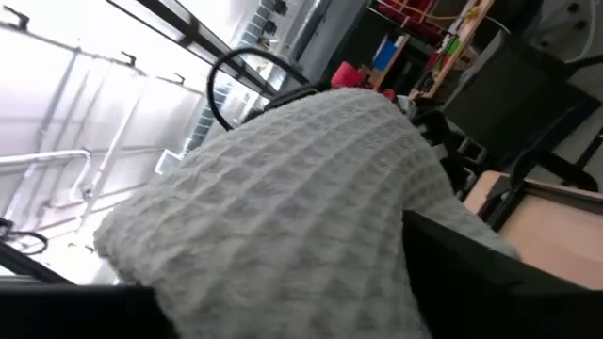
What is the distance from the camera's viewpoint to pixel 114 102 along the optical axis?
273.7cm

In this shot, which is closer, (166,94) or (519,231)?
(519,231)

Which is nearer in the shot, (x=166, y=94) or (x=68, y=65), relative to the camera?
(x=68, y=65)

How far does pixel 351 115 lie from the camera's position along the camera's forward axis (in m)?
0.105

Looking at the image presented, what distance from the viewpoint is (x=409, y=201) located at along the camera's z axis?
0.098 meters

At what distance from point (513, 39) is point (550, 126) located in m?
0.547

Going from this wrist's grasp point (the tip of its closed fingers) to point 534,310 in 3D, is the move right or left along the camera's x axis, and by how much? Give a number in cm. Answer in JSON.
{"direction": "right", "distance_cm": 2.8}

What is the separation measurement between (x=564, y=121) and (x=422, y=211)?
2190mm

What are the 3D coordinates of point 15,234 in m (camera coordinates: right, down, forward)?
(-2.318, 0.507, 2.431)

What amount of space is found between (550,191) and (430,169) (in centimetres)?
59.5

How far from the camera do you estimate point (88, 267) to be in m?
3.419

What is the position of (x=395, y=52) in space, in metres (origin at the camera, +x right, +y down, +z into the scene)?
(1.142, -1.472, 3.754)

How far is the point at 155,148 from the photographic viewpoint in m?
3.624

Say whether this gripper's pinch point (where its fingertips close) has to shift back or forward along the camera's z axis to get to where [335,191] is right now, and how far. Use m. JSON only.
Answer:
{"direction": "back", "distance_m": 0.031}

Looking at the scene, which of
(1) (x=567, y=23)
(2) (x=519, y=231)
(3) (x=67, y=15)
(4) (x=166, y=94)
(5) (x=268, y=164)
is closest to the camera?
(5) (x=268, y=164)

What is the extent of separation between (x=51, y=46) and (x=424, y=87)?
262.1 centimetres

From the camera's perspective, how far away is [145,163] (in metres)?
3.634

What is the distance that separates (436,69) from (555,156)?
1.797 metres

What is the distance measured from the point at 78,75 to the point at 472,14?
2.939 m

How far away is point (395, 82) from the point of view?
386.0 cm

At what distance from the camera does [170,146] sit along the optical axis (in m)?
3.863

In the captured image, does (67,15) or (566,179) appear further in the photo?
(67,15)

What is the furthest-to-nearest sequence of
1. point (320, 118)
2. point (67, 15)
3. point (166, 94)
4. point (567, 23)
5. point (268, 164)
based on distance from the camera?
point (166, 94), point (567, 23), point (67, 15), point (320, 118), point (268, 164)

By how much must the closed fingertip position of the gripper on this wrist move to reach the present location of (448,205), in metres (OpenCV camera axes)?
(0.042, -0.006, 0.001)

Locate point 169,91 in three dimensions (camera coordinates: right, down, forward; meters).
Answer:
(-1.454, -0.862, 3.294)

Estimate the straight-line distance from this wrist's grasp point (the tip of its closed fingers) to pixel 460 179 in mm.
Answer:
145

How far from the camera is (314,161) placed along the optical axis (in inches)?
3.26
